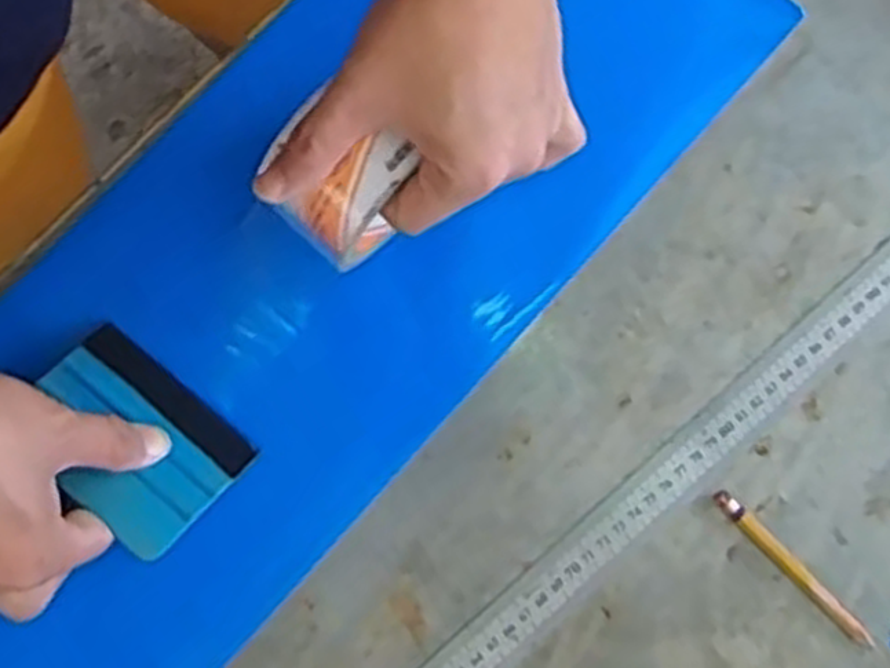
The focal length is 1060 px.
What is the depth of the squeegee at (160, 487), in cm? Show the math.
Opposite edges: (46, 372), (206, 511)
Real span across the view ≈ 9.7 cm
Apparent span = sqrt((206 - 46)^2 + (511 - 372)^2) = 212 px
Distance from the camera = focal length * real span / apparent span = 1060 * 9.7 / 212 = 48.5 cm
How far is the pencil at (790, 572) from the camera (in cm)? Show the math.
Opposite edges: (715, 492), (871, 646)
Real span across the view ≈ 10.4 cm
Apparent span = sqrt((871 - 715)^2 + (646 - 492)^2) = 219 px
Distance from the camera = focal length * real span / apparent span = 1060 * 10.4 / 219 = 50.3 cm
